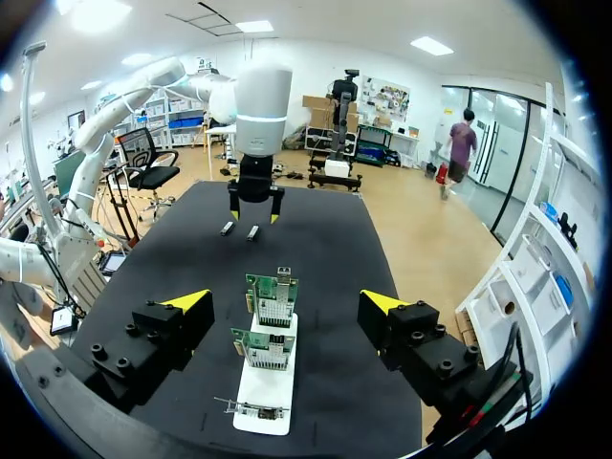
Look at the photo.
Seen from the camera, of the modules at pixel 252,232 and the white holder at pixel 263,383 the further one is the modules.
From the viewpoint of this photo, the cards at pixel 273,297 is 250 mm away.
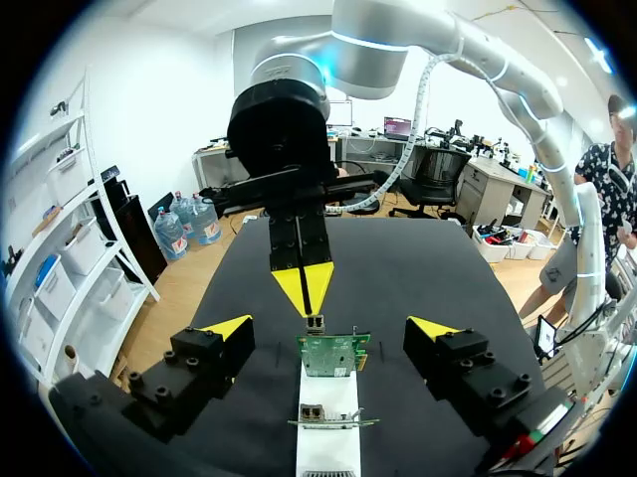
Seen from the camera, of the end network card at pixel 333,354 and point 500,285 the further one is point 500,285.
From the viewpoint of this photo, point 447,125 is 2264 mm away.
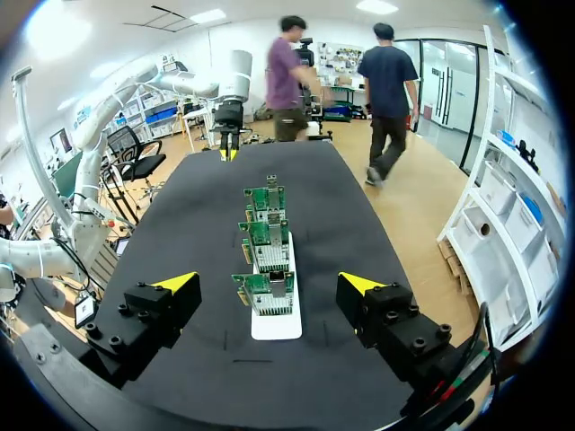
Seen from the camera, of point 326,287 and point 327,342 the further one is point 326,287.
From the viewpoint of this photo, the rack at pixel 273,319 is 269 mm away.
